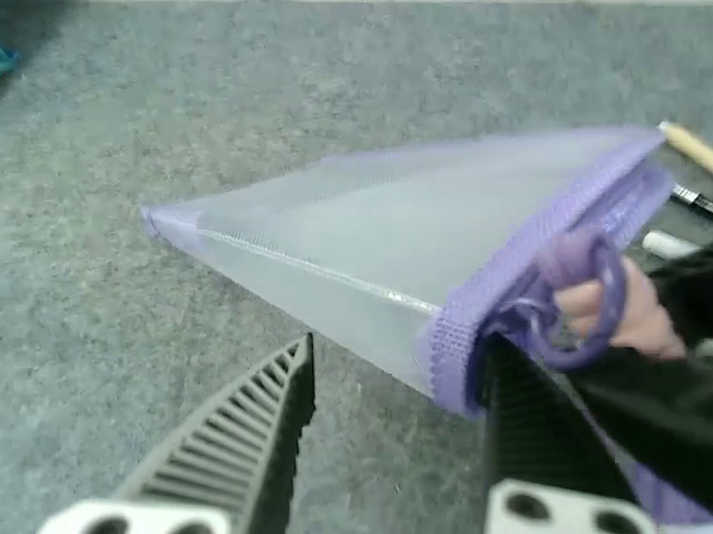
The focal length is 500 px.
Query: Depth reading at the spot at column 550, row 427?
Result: 0.092 m
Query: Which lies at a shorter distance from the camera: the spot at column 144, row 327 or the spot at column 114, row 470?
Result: the spot at column 114, row 470
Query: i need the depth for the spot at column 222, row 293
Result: 0.282 m
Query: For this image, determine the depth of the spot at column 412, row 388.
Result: 0.251 m
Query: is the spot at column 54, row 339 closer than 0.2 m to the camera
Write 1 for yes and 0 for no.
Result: 0
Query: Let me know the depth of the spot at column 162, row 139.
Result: 0.349 m
